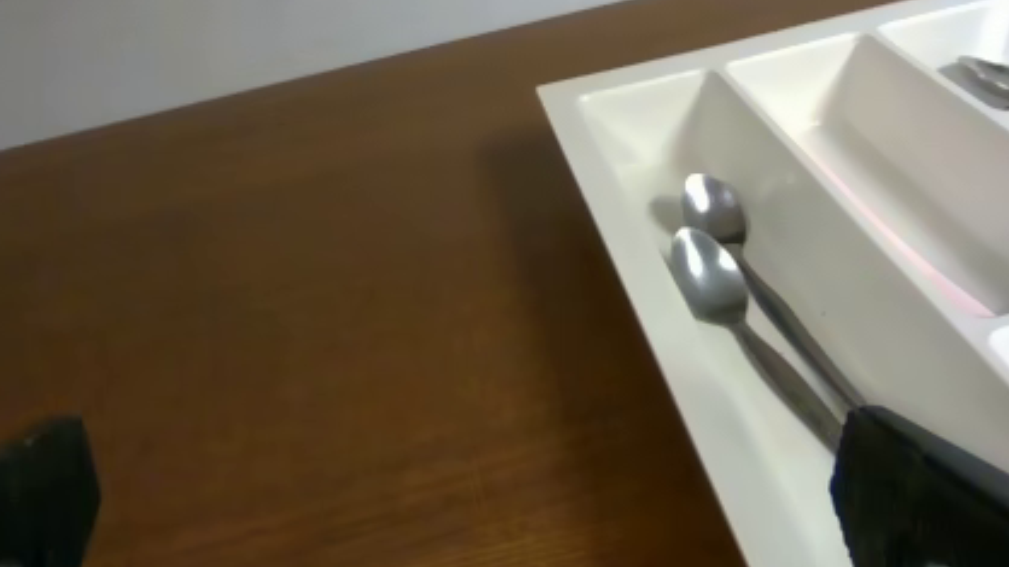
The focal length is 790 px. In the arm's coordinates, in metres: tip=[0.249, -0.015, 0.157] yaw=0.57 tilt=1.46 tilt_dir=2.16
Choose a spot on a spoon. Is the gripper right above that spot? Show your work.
Spoon: pixel (706, 271)
Where the gripper would land: below the image
Offset right in the image ≈ 0.072 m
Offset up in the image ≈ 0.189 m
Image right, in the arm's axes = (cos(yaw), sin(yaw)) = (cos(0.57), sin(0.57)) = (0.842, 0.540)
Image up, in the arm's axes = (-sin(yaw), cos(yaw)) = (-0.540, 0.842)
Move = offset right * image right + offset up * image up = 0.072 * (0.842, 0.540) + 0.189 * (-0.540, 0.842) = (-0.041, 0.198) m
New position = tip + move = (0.249, -0.015) + (-0.041, 0.198) = (0.208, 0.183) m
Length of the move = sqrt((-0.041)^2 + 0.198^2) = 0.202 m
Lined up (within 0.02 m)? 0.202 >= 0.02, so no
